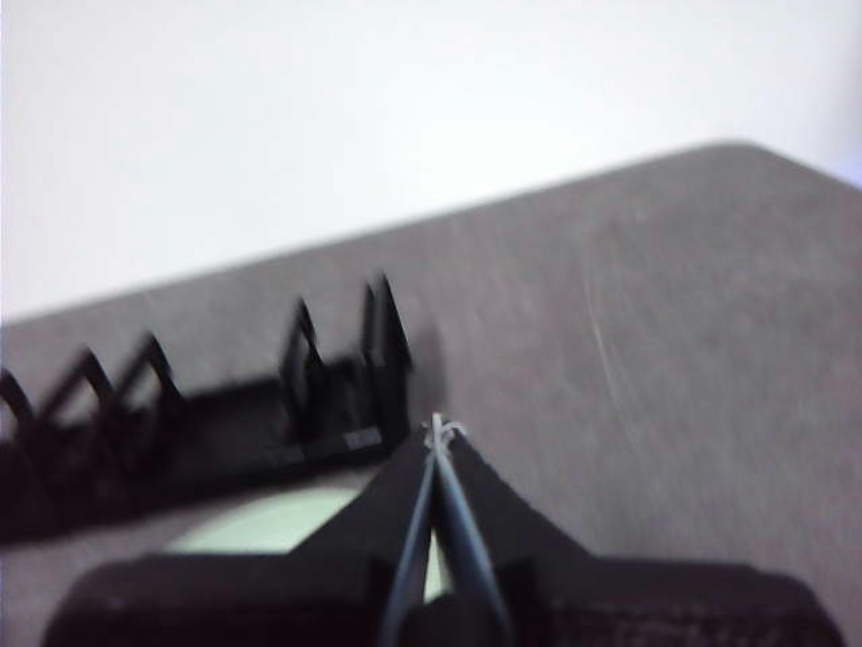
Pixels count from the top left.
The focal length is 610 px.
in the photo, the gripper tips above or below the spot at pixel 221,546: above
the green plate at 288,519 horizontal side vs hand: left
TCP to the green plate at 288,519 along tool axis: 7.2 in
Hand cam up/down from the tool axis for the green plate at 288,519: down
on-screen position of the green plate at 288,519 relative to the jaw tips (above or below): below
